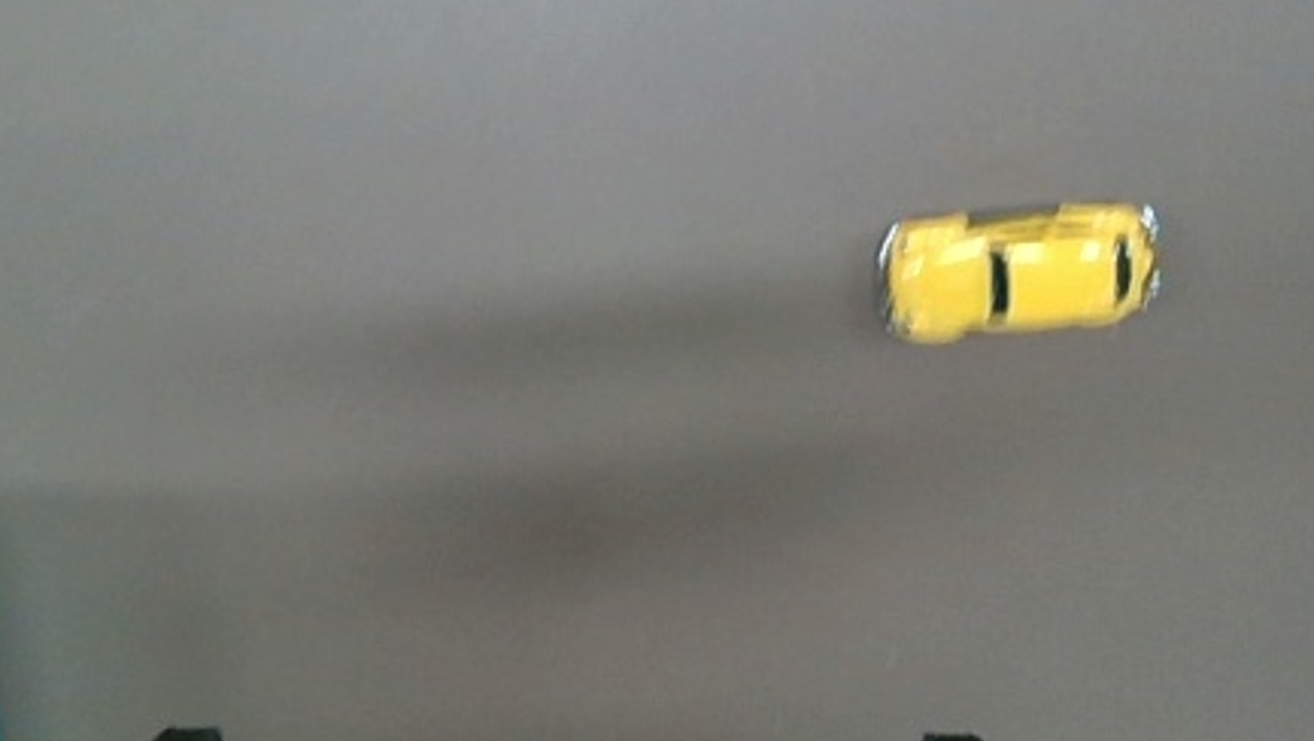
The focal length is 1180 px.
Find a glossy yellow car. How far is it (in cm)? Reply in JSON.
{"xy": [1057, 268], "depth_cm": 45.3}
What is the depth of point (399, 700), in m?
0.518
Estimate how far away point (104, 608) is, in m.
0.506
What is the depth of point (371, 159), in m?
0.469
